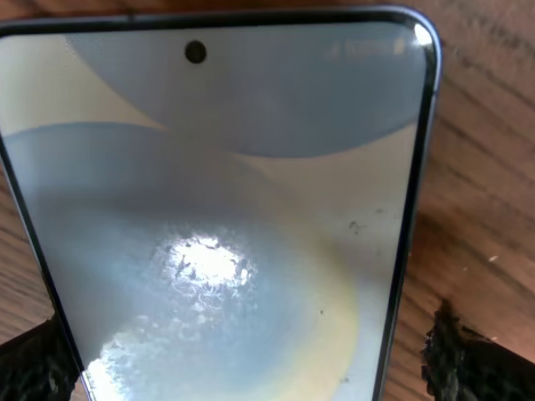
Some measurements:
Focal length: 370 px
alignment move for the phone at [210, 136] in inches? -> 0.3 to the left / 2.1 up
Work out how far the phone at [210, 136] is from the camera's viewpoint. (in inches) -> 2.7
